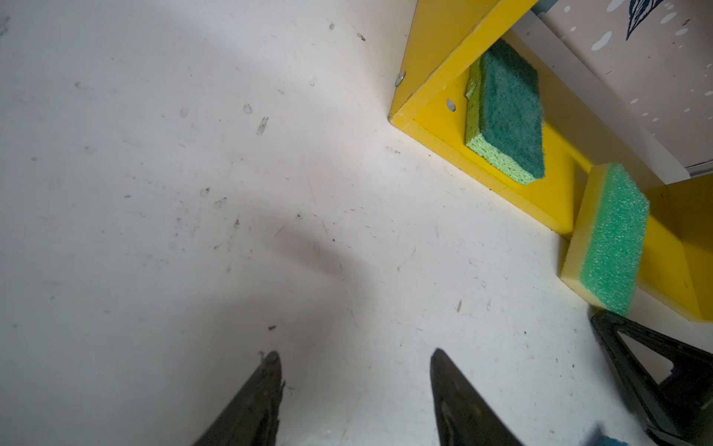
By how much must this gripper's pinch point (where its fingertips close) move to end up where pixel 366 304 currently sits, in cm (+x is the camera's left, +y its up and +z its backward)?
(-0.6, 0.7, -4.0)

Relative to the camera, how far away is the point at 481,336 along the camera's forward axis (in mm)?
167

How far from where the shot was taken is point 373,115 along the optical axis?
0.564 feet

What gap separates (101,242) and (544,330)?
0.908 ft

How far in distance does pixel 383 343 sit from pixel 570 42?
1.860ft

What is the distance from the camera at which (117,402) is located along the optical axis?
8.6 cm

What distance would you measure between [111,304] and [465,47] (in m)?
0.18

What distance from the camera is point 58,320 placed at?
0.08m

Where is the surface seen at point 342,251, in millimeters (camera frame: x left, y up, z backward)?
(7, -17, -137)

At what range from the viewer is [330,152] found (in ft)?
0.49

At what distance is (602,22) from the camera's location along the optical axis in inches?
15.58

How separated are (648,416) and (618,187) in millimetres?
179

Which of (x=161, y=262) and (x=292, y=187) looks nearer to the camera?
(x=161, y=262)

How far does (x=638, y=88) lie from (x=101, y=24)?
29.43 inches

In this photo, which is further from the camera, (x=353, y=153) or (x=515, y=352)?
(x=515, y=352)

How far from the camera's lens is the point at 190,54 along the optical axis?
12.7 cm

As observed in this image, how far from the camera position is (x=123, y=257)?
3.77 inches

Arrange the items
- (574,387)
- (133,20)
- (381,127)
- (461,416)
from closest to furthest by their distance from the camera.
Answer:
(461,416)
(133,20)
(381,127)
(574,387)

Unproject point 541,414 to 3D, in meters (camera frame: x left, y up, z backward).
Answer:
(-0.129, -0.128, -0.173)

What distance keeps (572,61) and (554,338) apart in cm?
41.1

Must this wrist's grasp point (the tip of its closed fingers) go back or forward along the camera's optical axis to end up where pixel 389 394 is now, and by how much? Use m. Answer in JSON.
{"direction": "forward", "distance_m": 0.034}

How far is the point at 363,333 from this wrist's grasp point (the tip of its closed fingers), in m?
0.04

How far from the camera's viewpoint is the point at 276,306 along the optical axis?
0.12m

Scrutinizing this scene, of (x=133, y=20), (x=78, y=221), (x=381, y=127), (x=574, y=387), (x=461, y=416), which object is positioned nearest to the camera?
(x=461, y=416)

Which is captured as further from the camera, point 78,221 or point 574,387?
point 574,387

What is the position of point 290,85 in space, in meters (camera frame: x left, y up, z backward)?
(0.038, 0.074, -0.149)

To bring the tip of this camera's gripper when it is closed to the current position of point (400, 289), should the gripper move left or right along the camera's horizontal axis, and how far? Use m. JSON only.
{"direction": "right", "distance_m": 0.026}
